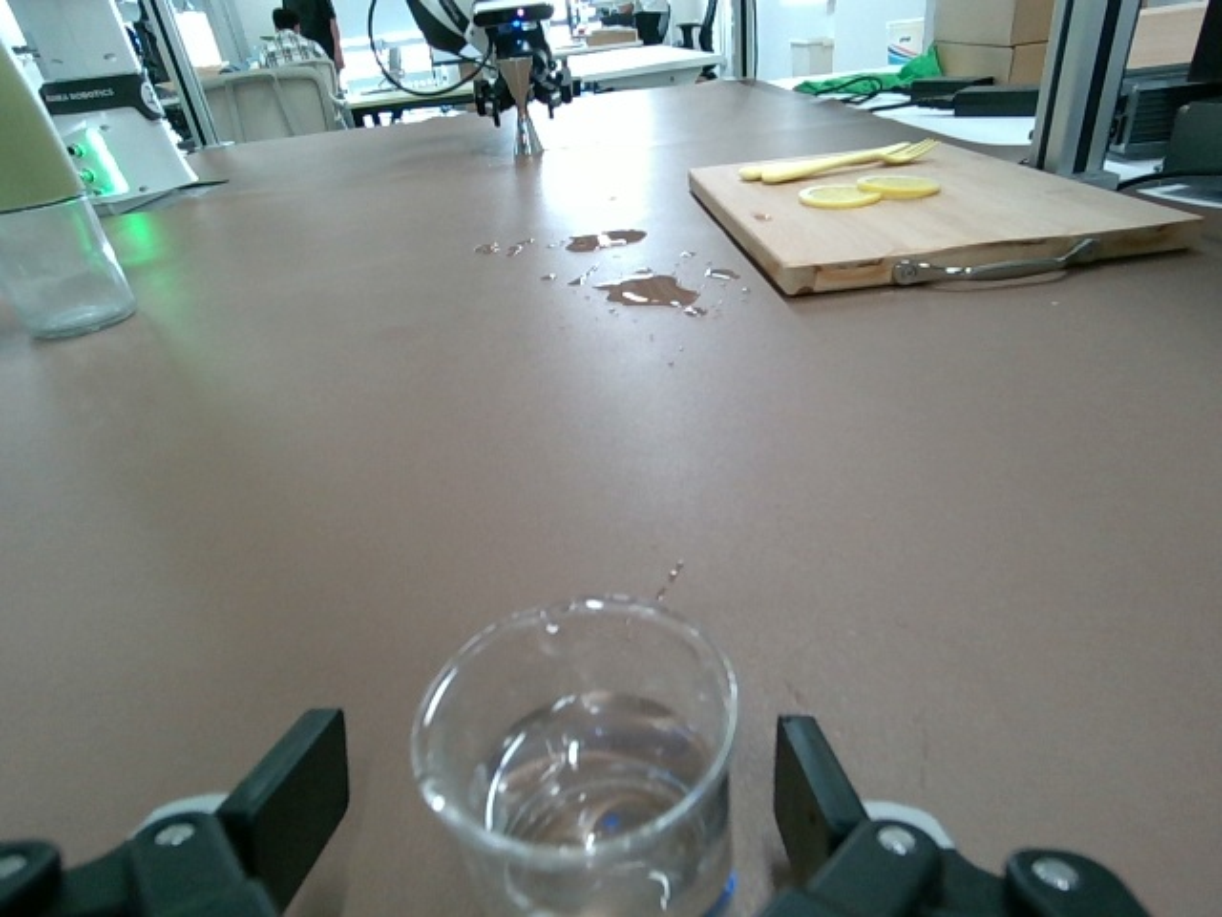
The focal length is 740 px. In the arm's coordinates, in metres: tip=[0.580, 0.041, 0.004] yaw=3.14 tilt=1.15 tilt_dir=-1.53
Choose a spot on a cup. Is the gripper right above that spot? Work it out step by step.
Cup: at (575, 730)
Where the gripper would land: (573, 761)
Error right in the image ≈ 0.001 m
Error up in the image ≈ 0.008 m
Image right, in the arm's axes = (cos(yaw), sin(yaw)) = (cos(3.14), sin(3.14)) = (-1.000, 0.002)
Image up, in the arm's axes = (-sin(yaw), cos(yaw)) = (-0.002, -1.000)
Move = error right × image right + error up × image up = 0.001 × (-1.000, 0.002) + 0.008 × (-0.002, -1.000) = (-0.001, -0.008) m
Target = tip + move = (0.580, 0.041) + (-0.001, -0.008) = (0.579, 0.033) m
Length of the move = √((-0.001)² + (-0.008)²) = 0.008 m
Lined up (within 0.02 m)? 0.008 < 0.02, so yes
